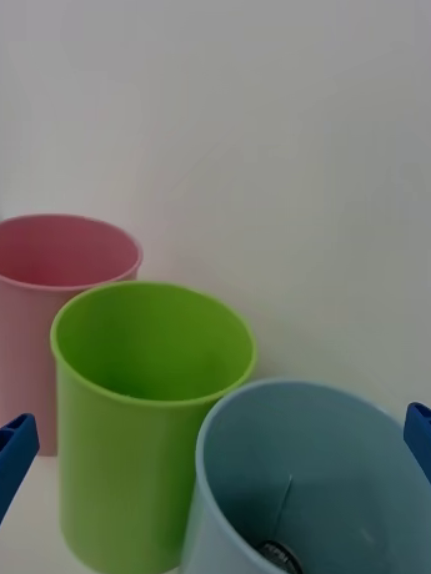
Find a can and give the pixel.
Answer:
(277, 558)

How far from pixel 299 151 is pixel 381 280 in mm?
144

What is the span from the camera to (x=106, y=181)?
0.696m

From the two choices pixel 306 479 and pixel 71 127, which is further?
pixel 71 127

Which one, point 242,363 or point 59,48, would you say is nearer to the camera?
point 242,363

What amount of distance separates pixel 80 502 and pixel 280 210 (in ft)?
1.073

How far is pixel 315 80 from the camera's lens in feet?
1.440

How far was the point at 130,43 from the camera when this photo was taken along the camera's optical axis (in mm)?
585

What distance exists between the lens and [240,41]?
47.9 centimetres

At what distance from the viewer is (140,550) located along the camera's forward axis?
0.424 meters

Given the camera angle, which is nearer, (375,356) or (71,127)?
(375,356)

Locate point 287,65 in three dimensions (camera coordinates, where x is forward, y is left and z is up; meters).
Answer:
(0.453, -0.067, 0.206)

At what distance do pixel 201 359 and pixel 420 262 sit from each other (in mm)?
219

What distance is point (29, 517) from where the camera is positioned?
18.73 inches

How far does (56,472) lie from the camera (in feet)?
1.723

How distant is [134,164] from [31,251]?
18.0 cm

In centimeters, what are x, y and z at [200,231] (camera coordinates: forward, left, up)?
(58.5, 1.8, 6.6)

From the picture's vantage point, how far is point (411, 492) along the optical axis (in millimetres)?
344
